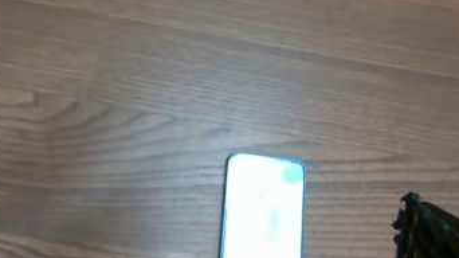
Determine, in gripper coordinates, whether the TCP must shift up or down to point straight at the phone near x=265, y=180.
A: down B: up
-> A: down
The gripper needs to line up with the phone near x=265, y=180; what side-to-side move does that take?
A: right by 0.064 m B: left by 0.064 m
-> A: right by 0.064 m
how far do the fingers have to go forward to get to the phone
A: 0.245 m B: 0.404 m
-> A: 0.245 m
